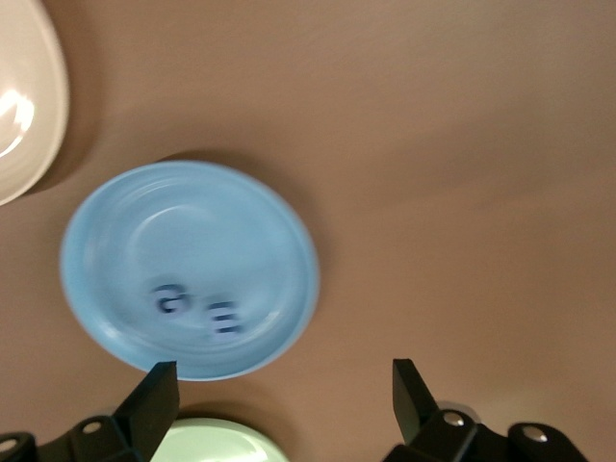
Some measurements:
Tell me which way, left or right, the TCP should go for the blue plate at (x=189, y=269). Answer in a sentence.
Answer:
The side of the gripper that the blue plate at (x=189, y=269) is on is the left.
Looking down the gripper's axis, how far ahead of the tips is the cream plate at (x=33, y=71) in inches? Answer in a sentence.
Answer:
Ignoring sideways offset, the cream plate at (x=33, y=71) is ahead of the fingertips along the gripper's axis by 4.2 in.
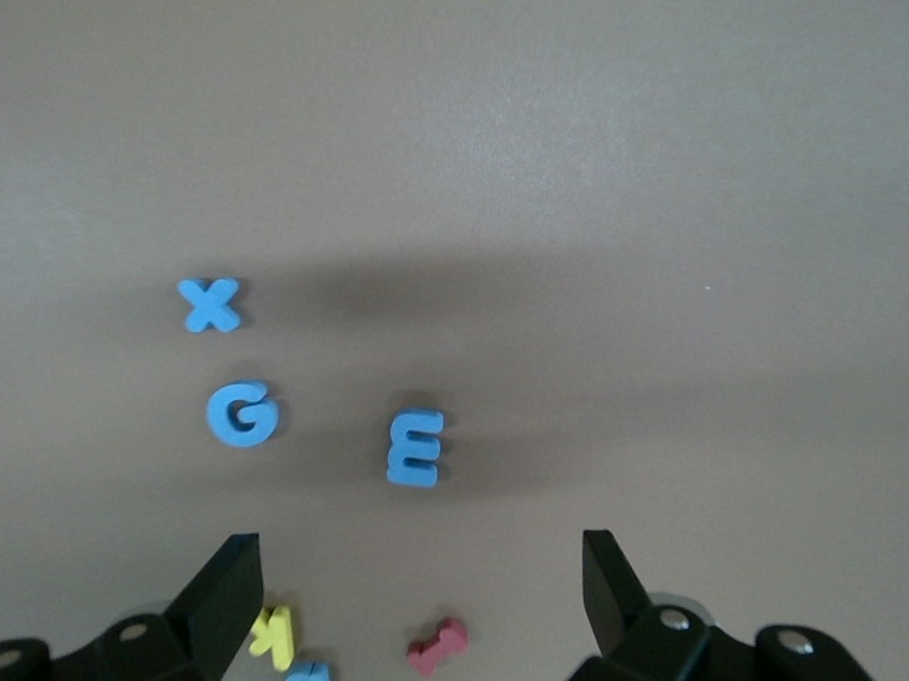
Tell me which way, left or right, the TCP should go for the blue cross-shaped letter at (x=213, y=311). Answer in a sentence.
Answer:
The side of the gripper that the blue cross-shaped letter at (x=213, y=311) is on is the left.
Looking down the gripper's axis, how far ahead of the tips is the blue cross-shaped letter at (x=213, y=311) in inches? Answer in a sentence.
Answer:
Ignoring sideways offset, the blue cross-shaped letter at (x=213, y=311) is ahead of the fingertips along the gripper's axis by 3.6 in.
